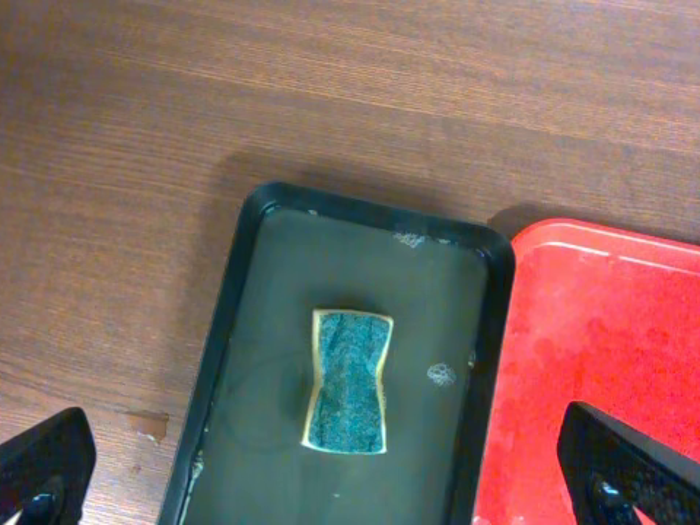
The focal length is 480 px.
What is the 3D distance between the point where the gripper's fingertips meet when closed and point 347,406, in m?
0.222

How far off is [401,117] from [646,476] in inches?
13.61

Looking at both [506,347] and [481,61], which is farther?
[481,61]

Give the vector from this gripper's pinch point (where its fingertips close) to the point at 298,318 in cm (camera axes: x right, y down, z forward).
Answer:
(-3.3, 0.7, 24.9)

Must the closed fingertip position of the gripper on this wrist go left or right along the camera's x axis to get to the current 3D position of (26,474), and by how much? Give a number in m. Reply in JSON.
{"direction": "left", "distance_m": 0.046}

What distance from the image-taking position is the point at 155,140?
0.373m

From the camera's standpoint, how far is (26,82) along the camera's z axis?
38.0 centimetres

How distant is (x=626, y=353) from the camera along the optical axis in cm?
35.1

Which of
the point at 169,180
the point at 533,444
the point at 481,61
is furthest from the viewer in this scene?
the point at 481,61

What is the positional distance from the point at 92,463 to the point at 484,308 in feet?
0.961

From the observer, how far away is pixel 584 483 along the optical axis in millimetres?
89

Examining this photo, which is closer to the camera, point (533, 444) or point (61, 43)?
point (533, 444)

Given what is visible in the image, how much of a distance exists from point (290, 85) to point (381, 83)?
0.243 feet

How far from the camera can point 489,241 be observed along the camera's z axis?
0.332 meters

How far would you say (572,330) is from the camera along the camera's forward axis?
353 millimetres

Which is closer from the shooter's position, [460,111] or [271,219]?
[271,219]

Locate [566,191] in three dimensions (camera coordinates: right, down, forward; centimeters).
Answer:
(16.8, -5.5, 37.6)

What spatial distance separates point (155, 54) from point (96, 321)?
224 mm

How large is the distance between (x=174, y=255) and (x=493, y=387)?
24.6cm

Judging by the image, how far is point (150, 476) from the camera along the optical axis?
1.067 feet

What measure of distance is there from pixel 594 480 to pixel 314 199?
0.278m

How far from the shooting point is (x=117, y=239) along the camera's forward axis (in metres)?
0.357

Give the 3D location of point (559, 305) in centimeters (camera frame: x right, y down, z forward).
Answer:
(15.4, 3.2, 35.6)

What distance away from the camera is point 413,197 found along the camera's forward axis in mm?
371

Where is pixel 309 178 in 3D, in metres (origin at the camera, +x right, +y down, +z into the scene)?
(-0.032, -0.066, 0.371)

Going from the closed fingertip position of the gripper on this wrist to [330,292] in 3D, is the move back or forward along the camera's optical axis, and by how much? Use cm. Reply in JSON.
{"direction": "forward", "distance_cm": 25.4}

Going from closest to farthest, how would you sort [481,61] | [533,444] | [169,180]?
[533,444]
[169,180]
[481,61]
